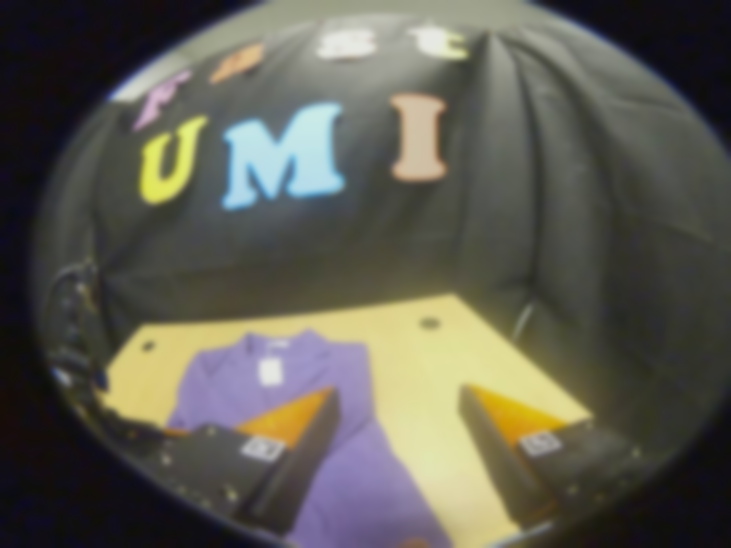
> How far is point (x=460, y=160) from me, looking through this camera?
approximately 60.2 centimeters
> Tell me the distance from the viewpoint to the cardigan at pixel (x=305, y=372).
approximately 42.2 centimeters
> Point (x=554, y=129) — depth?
approximately 41.7 centimeters
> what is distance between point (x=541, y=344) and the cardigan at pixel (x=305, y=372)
approximately 70.4 centimeters
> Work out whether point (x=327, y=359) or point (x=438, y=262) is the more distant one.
point (x=438, y=262)
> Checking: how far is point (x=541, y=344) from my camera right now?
approximately 60.3 centimeters
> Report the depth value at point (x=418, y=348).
approximately 49.1 centimeters
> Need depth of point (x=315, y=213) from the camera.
approximately 60.4 centimeters
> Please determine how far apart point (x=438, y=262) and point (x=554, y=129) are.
approximately 61.5 centimeters
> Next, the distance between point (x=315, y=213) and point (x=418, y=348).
approximately 44.6 centimeters
